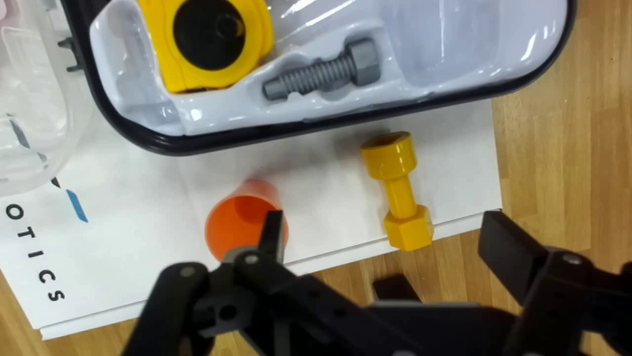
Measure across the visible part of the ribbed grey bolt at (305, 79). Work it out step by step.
Physical span: about 5.4 cm
Edge pixels: (264, 93), (379, 56)
Apparent span = sqrt((379 - 264)^2 + (93 - 56)^2) = 121 px
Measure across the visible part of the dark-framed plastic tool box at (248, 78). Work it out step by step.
Physical span: about 20.9 cm
Edge pixels: (86, 78), (536, 78)
Apparent span = 536 - 86 = 450 px
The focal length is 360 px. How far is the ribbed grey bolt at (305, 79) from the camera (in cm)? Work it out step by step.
Depth = focal length * physical span / apparent span = 360 * 5.4 / 121 = 16.1 cm
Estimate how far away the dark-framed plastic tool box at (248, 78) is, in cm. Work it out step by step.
Depth = focal length * physical span / apparent span = 360 * 20.9 / 450 = 16.7 cm
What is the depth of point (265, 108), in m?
0.165
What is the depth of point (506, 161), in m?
0.355
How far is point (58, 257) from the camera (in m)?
0.233
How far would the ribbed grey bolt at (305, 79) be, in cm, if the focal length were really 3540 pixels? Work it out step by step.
Depth = focal length * physical span / apparent span = 3540 * 5.4 / 121 = 158.0 cm
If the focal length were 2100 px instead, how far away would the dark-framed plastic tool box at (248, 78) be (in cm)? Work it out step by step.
Depth = focal length * physical span / apparent span = 2100 * 20.9 / 450 = 97.5 cm
